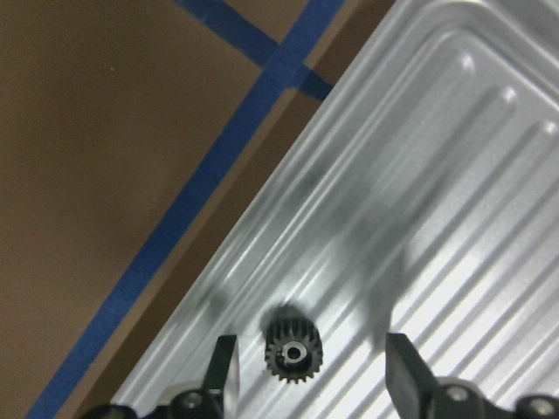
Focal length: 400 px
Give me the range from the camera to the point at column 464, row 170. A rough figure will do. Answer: 14 centimetres
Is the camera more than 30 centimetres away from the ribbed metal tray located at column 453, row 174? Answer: no
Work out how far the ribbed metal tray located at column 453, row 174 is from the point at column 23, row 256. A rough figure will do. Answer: 16 centimetres
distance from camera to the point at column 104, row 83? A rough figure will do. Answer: 14 centimetres
